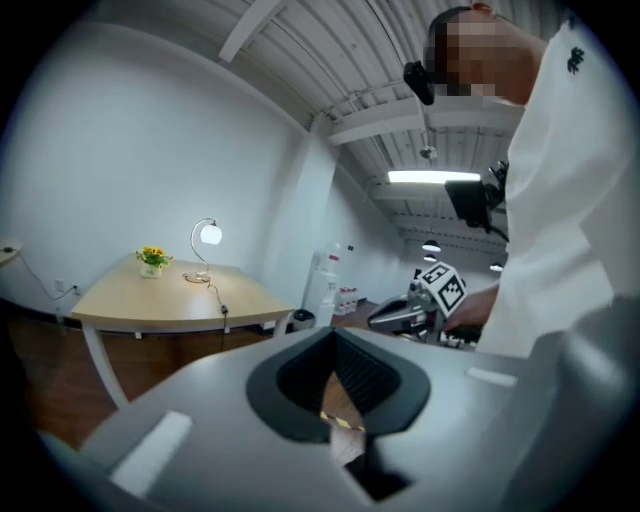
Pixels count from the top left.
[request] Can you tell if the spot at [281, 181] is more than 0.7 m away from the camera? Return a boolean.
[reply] true
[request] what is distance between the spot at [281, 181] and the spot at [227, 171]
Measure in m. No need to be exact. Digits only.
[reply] 0.59
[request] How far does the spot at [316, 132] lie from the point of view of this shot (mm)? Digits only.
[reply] 1492
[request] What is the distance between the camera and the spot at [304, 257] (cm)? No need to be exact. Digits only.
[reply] 173
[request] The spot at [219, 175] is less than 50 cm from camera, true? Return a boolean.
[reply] false
